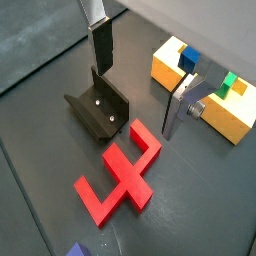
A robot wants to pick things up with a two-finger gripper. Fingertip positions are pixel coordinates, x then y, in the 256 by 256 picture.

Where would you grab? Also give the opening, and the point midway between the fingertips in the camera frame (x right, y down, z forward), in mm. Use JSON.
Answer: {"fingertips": [[105, 179], [151, 178]], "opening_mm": 87, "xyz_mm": [6, 73, 295]}

